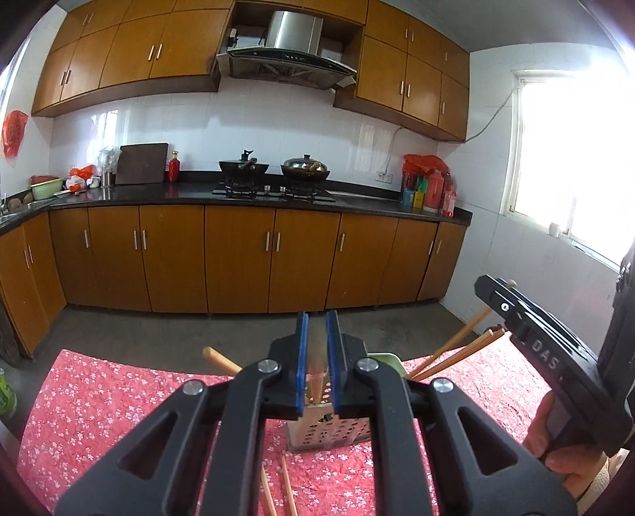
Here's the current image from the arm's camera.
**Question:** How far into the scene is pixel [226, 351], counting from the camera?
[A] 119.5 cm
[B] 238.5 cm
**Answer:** [A] 119.5 cm

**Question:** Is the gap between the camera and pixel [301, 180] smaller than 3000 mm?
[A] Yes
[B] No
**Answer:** [A] Yes

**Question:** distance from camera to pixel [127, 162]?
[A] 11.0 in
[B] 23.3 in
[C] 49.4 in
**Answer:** [C] 49.4 in

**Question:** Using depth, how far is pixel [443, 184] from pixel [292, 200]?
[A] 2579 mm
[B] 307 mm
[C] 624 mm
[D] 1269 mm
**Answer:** [D] 1269 mm

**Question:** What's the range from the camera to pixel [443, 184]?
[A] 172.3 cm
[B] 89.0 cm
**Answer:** [A] 172.3 cm

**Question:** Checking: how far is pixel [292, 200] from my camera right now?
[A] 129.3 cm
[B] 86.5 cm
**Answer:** [A] 129.3 cm

